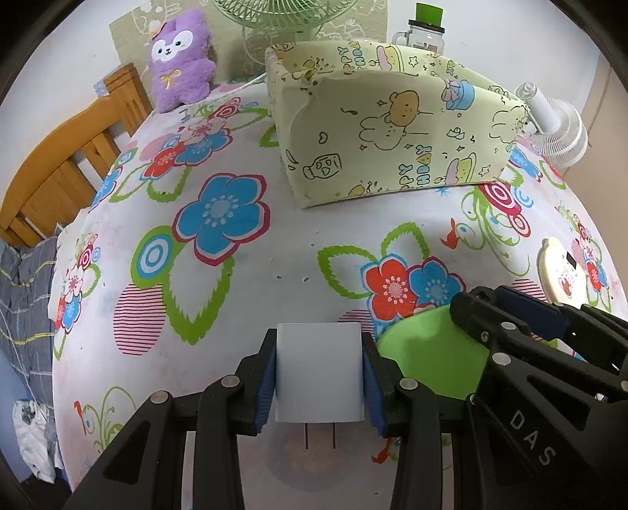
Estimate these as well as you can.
Going by depth from the camera, is the spot at pixel (244, 398) the nearer one relative to the spot at pixel (131, 211)?
Answer:
yep
Going by depth from the camera, is the spot at pixel (398, 423) the nearer one relative to the spot at pixel (289, 204)?
Answer:
yep
What's the range from the camera to the spot at pixel (252, 222)? [cm]
Answer:
17.0cm
Work out which of the spot at pixel (414, 382) and the spot at pixel (434, 136) is closer to the camera.
Answer:
the spot at pixel (414, 382)
The spot at pixel (252, 222) is how far from the spot at pixel (131, 211)? [cm]
Answer:
15.0cm
